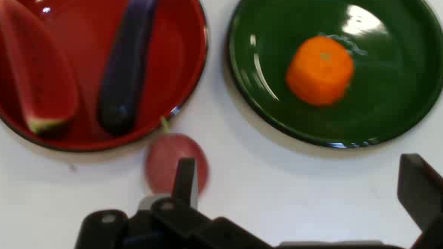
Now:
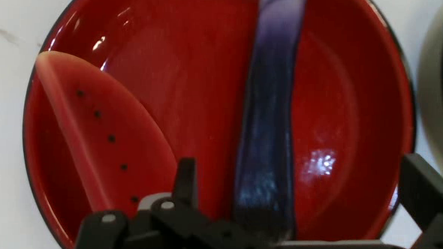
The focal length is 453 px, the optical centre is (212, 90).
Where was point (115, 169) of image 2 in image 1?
[30, 56]
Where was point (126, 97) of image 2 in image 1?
[46, 31]
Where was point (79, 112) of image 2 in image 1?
[14, 25]
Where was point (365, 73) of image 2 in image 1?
[189, 33]
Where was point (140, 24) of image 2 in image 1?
out of view
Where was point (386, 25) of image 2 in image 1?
[199, 5]
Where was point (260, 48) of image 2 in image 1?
[129, 10]
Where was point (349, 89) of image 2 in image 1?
[182, 43]
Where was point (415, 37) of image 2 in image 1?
[224, 20]
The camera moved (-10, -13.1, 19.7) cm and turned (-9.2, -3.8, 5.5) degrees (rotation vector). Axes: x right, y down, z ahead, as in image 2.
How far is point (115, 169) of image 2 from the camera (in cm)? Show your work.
Same point in image 1: (30, 56)
Lens distortion: small
Corrected for the turn = (30, 56) rotated by (9.2, 3.8, -5.5) degrees = (55, 0)
Shift in y = 0 − 169 = -169 px
Pixels from centre = 0 − 90 = -90 px
Depth = (focal length × move down − pixels from centre × move ahead) ÷ shift = (453 × (-13.1) − (-90) × 19.7) ÷ (-169) = (-5934.3 − (-1773)) ÷ (-169) = -4161.3 ÷ (-169) = 24.6 cm
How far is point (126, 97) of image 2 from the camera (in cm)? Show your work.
Same point in image 1: (46, 31)
Lens distortion: small
Corrected for the turn = (46, 31) rotated by (9.2, 3.8, -5.5) degrees = (66, -28)
Shift in y = -28 − 97 = -125 px
Pixels from centre = -28 − 90 = -118 px
Depth = (focal length × move down − pixels from centre × move ahead) ÷ shift = (453 × (-13.1) − (-118) × 19.7) ÷ (-125) = (-5934.3 − (-2324.6)) ÷ (-125) = -3609.7 ÷ (-125) = 28.9 cm
